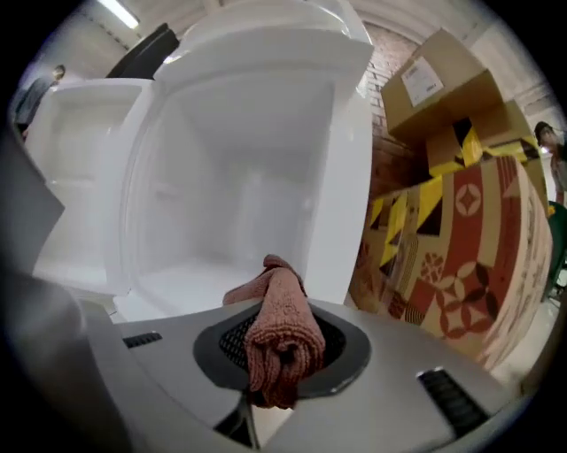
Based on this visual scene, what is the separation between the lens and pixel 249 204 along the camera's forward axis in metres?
0.281

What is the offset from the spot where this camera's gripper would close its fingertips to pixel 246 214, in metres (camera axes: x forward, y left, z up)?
(0.175, 0.072, 0.080)

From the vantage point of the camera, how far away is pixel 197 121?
17.8cm

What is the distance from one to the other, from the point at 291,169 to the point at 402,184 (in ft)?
1.456

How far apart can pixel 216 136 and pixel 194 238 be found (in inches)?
8.50

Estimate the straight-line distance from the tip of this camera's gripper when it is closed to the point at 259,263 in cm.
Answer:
18.2

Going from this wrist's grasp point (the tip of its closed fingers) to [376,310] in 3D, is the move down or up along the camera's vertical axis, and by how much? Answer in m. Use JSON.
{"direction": "down", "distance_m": 0.109}

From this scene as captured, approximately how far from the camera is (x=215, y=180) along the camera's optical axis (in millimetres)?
269

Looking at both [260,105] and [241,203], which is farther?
[241,203]

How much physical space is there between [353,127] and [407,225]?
187 mm

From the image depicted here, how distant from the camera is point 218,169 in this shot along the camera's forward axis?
269 mm

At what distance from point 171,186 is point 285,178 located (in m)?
0.218

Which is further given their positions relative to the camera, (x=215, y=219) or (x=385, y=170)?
(x=385, y=170)

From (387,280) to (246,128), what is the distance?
393 millimetres

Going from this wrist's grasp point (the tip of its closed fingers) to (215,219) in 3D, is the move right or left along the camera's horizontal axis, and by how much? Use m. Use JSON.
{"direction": "left", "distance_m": 0.142}

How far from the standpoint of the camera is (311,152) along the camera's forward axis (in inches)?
10.23

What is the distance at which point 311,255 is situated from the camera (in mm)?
108

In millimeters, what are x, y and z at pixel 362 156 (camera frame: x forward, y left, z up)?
(101, -71, 63)

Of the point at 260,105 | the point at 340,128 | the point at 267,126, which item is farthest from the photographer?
the point at 267,126

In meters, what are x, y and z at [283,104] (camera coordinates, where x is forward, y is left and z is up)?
(0.152, -0.001, 0.175)

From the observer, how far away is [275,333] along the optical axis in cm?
5.0

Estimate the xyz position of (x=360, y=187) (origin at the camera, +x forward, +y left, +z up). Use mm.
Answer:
(102, -65, 34)

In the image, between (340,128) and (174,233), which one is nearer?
(340,128)

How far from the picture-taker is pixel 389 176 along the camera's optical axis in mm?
394

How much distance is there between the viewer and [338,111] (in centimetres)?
10.1

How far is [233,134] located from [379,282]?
42.7cm

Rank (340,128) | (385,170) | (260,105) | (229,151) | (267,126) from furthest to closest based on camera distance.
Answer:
(385,170), (229,151), (267,126), (260,105), (340,128)
